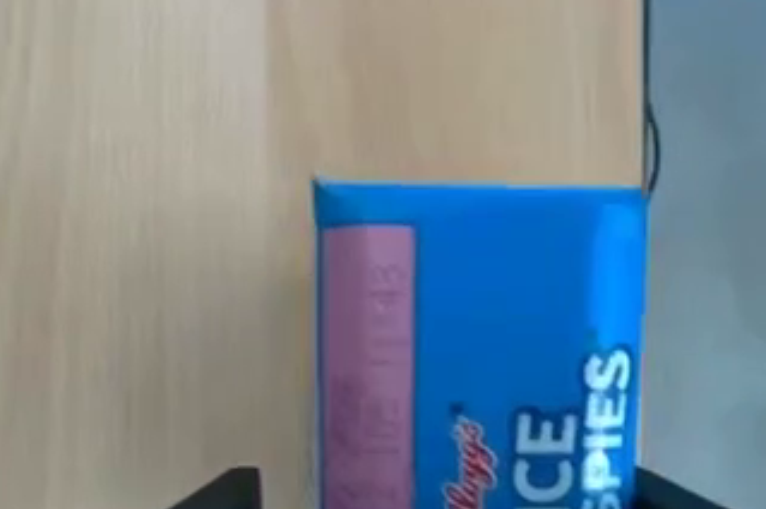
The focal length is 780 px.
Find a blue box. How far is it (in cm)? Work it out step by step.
Location: (479, 471)
Edge pixels: (318, 472), (633, 474)
Span in pixels = √((633 - 318)² + (474 - 472)²) = 315 px
Real span ≈ 3.5 cm
Depth = focal length · real span / span in pixels = 780 · 3.5 / 315 = 8.7 cm
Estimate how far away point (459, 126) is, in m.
0.215
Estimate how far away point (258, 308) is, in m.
0.210
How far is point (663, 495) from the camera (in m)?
0.092
